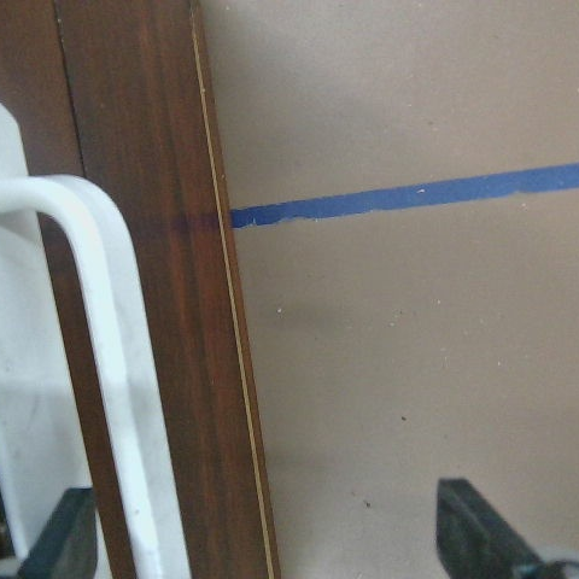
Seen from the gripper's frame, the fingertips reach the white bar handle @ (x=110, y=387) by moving 4 centimeters left, 4 centimeters up and 4 centimeters back.
